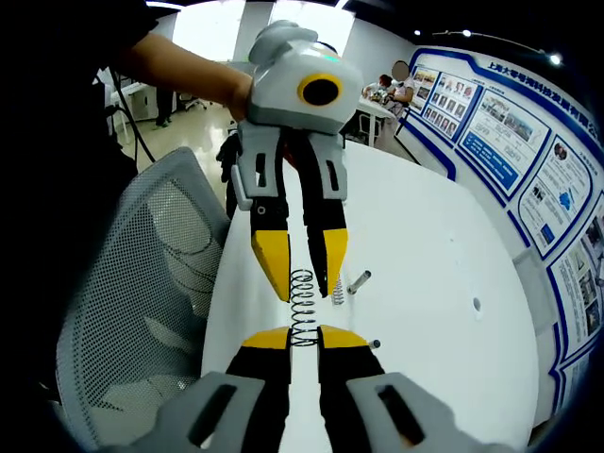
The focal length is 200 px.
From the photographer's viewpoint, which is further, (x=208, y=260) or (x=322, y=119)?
(x=208, y=260)

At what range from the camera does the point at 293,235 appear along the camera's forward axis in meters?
0.36

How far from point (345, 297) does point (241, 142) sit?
26.8cm

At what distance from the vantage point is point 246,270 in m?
0.30

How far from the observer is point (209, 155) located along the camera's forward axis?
1.82 m

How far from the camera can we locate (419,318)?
11.89 inches

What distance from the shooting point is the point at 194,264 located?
282 millimetres

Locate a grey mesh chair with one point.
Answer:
(142, 283)

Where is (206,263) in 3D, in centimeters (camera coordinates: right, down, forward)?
(-16.8, 5.1, 30.6)

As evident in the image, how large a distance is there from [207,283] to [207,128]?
2748 millimetres

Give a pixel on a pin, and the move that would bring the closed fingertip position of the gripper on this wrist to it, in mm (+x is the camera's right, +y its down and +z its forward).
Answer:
(359, 281), offset (76, 10, 160)

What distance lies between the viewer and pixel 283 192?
0.13 meters

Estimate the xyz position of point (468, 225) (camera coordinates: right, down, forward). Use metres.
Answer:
(0.646, -0.035, 0.594)

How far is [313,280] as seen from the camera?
0.31 metres

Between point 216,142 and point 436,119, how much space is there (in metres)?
3.33

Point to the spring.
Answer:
(302, 307)

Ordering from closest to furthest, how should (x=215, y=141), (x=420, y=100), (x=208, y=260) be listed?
(x=208, y=260)
(x=215, y=141)
(x=420, y=100)

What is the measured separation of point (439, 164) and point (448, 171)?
0.819 ft

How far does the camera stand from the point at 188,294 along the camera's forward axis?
0.855 ft

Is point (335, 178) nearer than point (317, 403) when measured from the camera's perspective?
Yes
